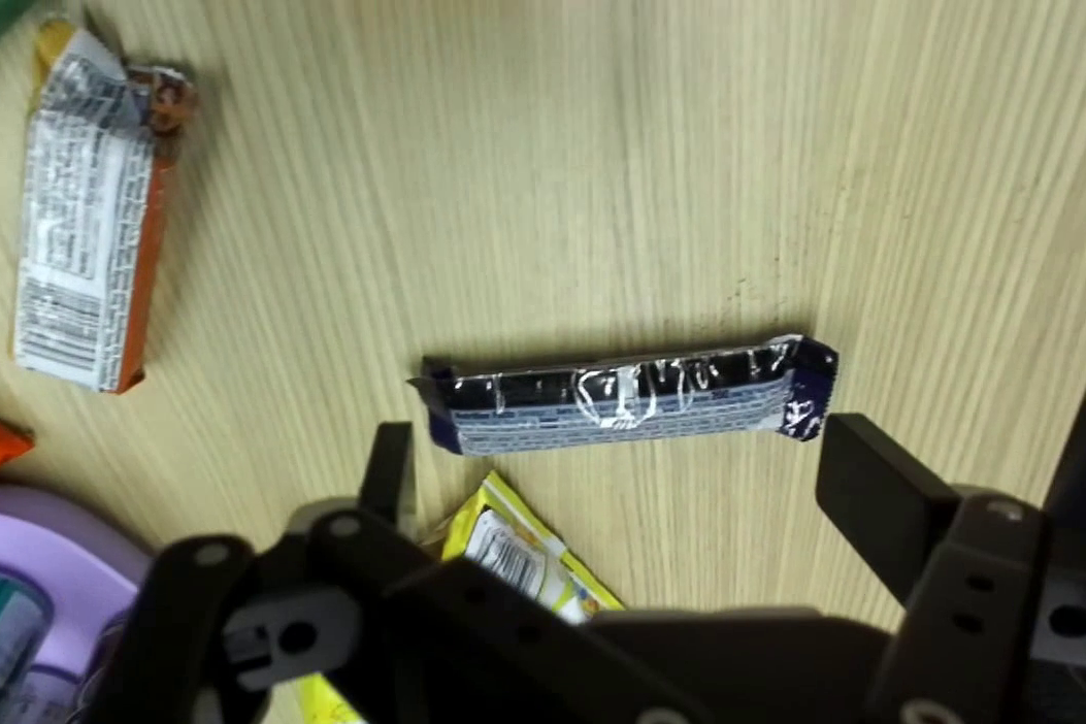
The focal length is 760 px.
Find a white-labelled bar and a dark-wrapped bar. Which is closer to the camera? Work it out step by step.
White-labelled bar: pixel (79, 228), depth ≈ 24.0 cm
Dark-wrapped bar: pixel (624, 401), depth ≈ 28.5 cm
Compare the depths: 24.0 < 28.5
Closer: white-labelled bar
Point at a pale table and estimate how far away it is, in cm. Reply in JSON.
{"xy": [531, 207], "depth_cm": 26.5}
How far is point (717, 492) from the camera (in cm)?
34.1
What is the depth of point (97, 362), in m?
0.268
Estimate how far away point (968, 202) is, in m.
0.265
